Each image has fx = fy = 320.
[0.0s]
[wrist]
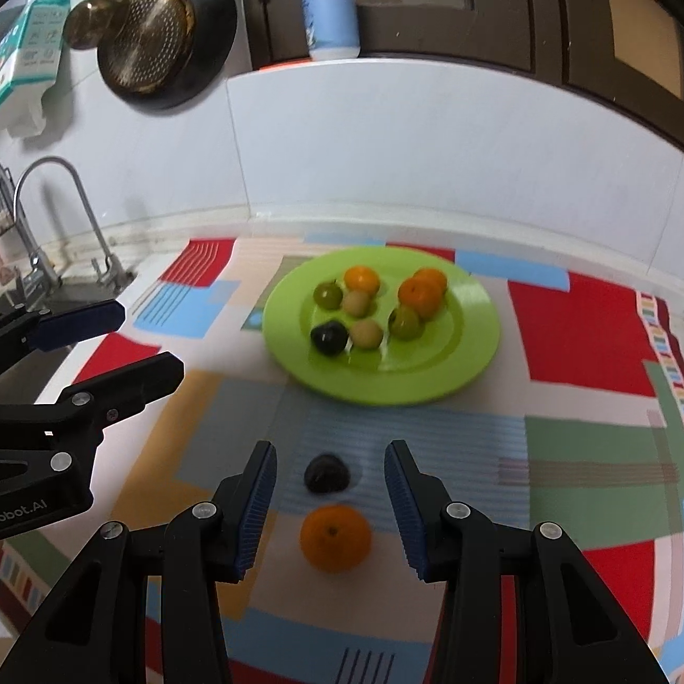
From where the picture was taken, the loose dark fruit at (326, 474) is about 0.185 m away.
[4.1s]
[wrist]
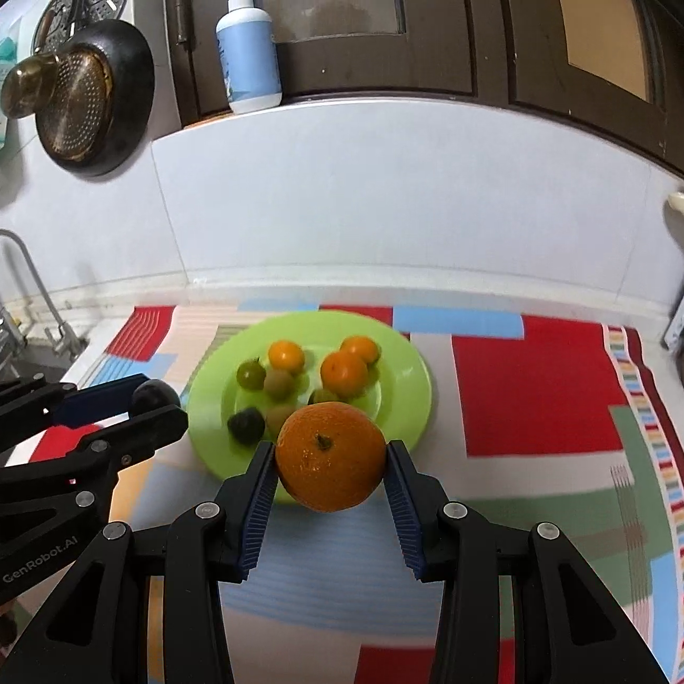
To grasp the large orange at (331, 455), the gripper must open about 0.039 m.
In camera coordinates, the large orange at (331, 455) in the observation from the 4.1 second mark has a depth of 0.100 m.
